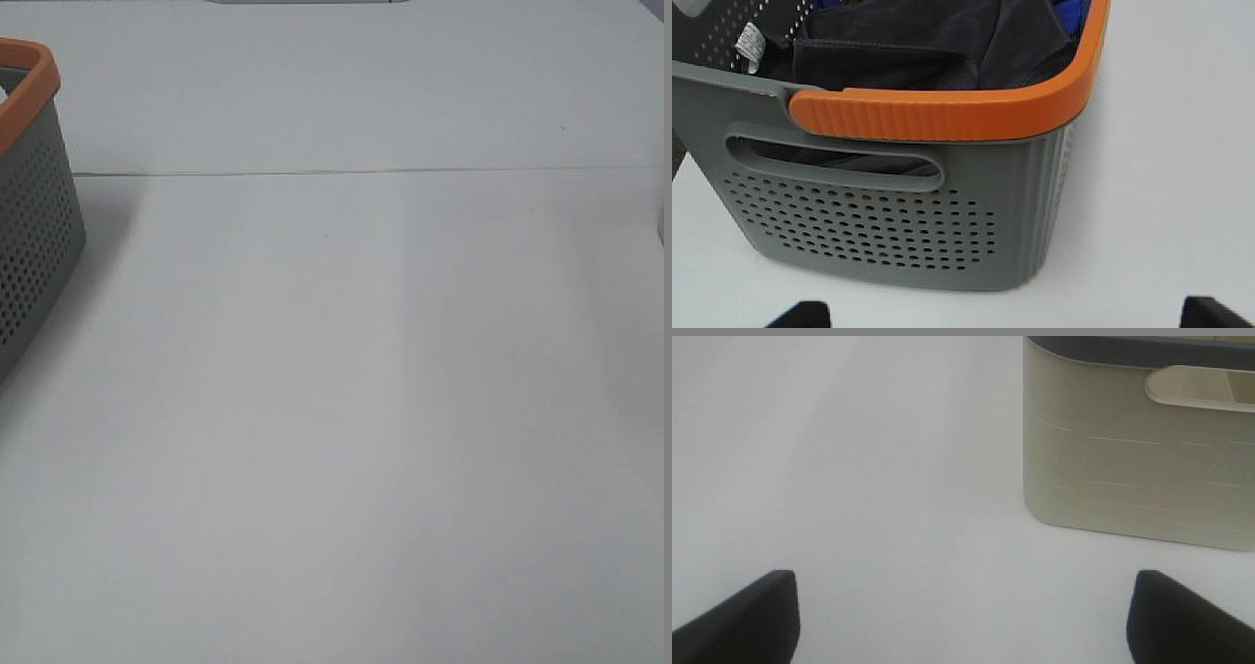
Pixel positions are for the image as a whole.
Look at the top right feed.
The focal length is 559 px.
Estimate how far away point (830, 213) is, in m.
0.35
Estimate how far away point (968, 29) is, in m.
0.52
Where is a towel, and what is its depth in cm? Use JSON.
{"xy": [939, 23], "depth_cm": 53.8}
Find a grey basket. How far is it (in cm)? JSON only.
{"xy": [906, 229], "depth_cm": 34.8}
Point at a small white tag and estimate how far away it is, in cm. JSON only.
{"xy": [750, 45], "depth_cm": 40.8}
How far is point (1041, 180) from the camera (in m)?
0.32
